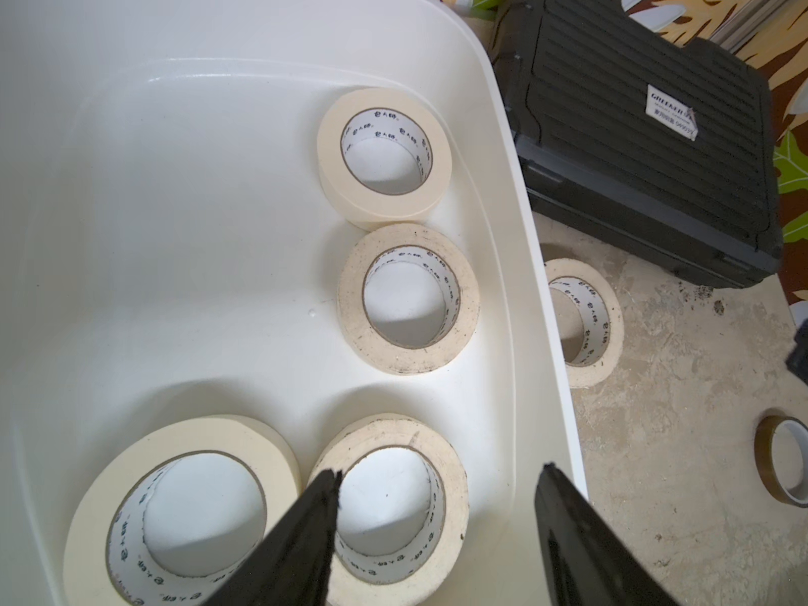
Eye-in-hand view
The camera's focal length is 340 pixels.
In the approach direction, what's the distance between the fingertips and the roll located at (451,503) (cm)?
Still 9.5 centimeters.
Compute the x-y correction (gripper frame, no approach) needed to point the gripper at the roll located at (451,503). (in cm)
It's 0.5 centimeters to the right and 14.8 centimeters down.
